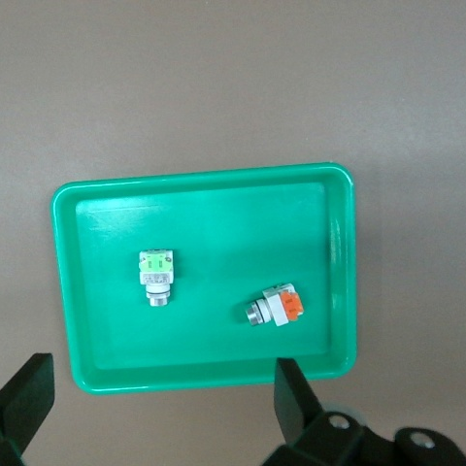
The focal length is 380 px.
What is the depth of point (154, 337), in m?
0.465
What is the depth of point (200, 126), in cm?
42.9
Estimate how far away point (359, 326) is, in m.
0.466
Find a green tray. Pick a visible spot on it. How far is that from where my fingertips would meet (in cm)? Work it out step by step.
Where the fingertips would meet: at (164, 379), depth ≈ 16.4 cm
Green tray: at (250, 230), depth ≈ 44.6 cm
Ahead = object depth − fingertip depth = 44.6 − 16.4 = 28.2 cm
Right of the fingertips ≈ 8.4 cm
Down from the fingertips ≈ -7.0 cm
Total distance = √(ahead² + right² + down²) = √(28.2² + 8.4² + (-7.0)²) = 30.2 cm
